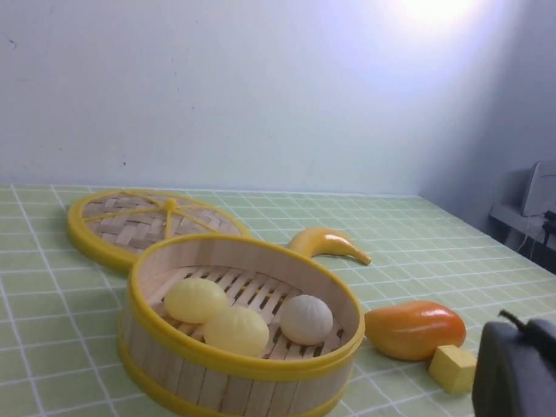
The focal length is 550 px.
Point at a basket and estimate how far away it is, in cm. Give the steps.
Pixel: (237, 393)
Edges: (124, 308), (352, 360)
Size in the image = sqrt((352 - 124)^2 + (360 - 308)^2) = 234 px
Actual size ≈ 19.4 cm
Depth = focal length * actual size / size in the image = 550 * 19.4 / 234 = 45.6 cm
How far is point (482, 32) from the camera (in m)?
1.037
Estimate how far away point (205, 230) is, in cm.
66.9
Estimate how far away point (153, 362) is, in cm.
43.1
